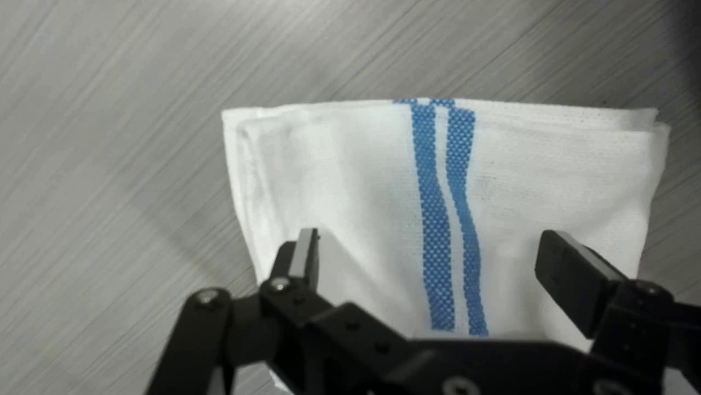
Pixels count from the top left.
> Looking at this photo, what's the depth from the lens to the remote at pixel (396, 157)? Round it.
I can't tell, because I don't see any remote.
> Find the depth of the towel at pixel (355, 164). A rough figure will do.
168 millimetres.
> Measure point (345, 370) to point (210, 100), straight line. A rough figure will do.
132 millimetres.
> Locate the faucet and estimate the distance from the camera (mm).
No faucet in view, so I can't say.
